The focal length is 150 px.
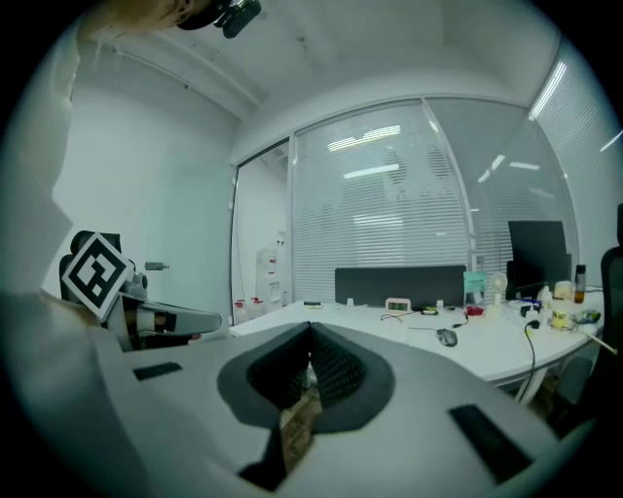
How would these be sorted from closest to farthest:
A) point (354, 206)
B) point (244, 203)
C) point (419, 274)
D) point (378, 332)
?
point (378, 332) < point (419, 274) < point (354, 206) < point (244, 203)

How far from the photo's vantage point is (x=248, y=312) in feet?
5.97

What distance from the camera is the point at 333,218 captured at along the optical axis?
1.06 meters

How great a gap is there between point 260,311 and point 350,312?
163.4 cm

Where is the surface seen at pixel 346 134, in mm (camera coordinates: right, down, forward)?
(293, -1002, 1074)

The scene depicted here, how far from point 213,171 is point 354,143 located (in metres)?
1.58

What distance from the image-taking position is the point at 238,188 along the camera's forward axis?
5.653ft

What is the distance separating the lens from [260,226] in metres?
2.35

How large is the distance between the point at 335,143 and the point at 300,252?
99.5 centimetres

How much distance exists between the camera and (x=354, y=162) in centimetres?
102.3

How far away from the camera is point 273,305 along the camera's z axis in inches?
84.55

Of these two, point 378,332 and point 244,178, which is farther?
point 244,178

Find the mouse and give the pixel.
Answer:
(447, 337)

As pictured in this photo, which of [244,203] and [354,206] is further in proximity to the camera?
[244,203]

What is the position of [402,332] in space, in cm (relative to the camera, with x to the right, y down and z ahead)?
(34.8, 32.0, 47.3)

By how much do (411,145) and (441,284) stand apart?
0.99m

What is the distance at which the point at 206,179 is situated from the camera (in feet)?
4.51

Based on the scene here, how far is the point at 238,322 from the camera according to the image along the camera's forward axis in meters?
1.65
